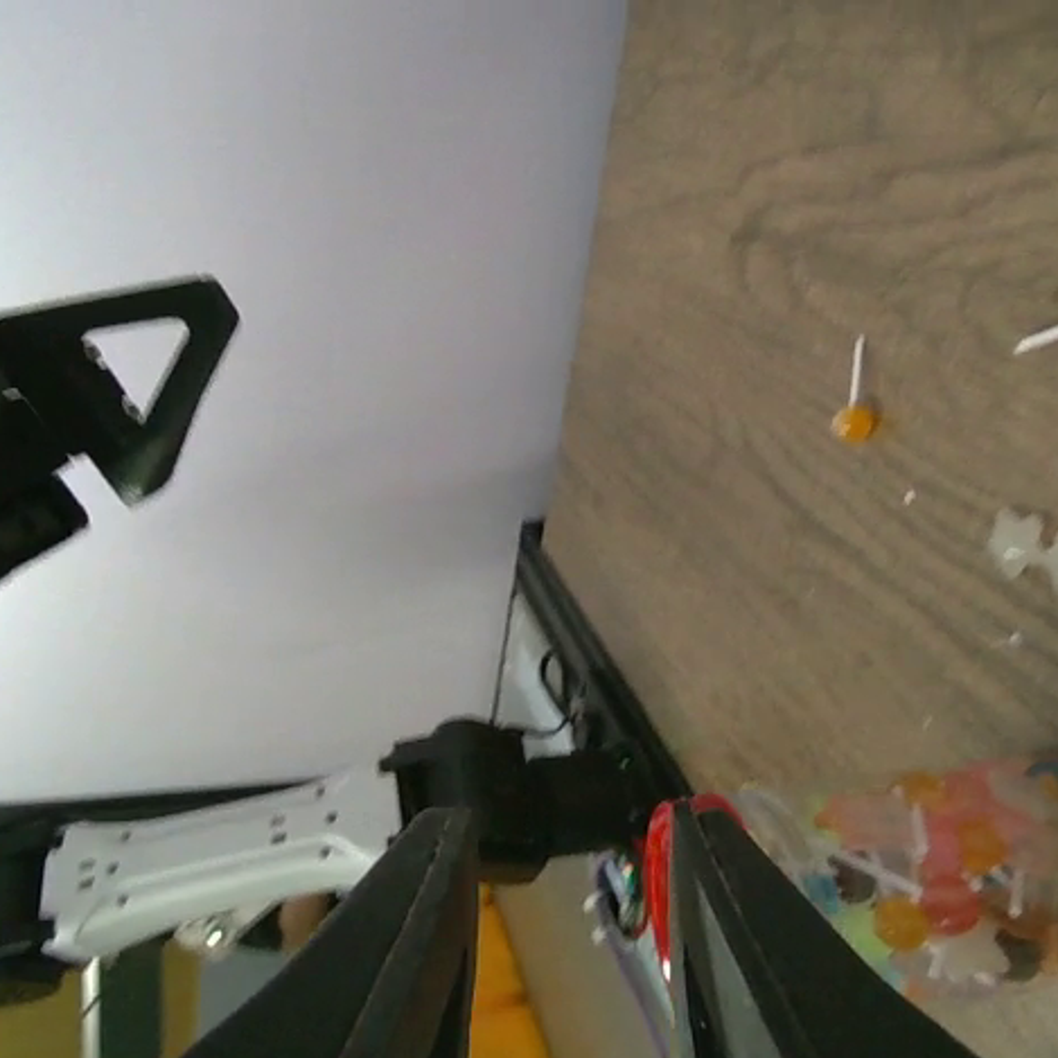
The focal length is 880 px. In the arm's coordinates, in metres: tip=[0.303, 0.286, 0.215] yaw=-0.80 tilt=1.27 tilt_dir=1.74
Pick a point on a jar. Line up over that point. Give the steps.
Jar: at (980, 878)
Spot straight below the gripper: right of the image
Offset right in the image: about -0.089 m
Offset up in the image: about -0.035 m
Image right, in the arm's axes = (cos(yaw), sin(yaw)) = (cos(-0.80), sin(-0.80)) = (0.697, -0.717)
Image up, in the arm's axes = (-sin(yaw), cos(yaw)) = (0.717, 0.697)
Move = offset right * image right + offset up * image up = -0.089 * (0.697, -0.717) + (-0.035) * (0.717, 0.697) = (-0.087, 0.039) m
Goal = tip + move = (0.303, 0.286) + (-0.087, 0.039) = (0.216, 0.325) m
Length of the move = sqrt((-0.087)^2 + 0.039^2) = 0.095 m
Lined up before the move (within 0.02 m)? 0.095 >= 0.02, so no
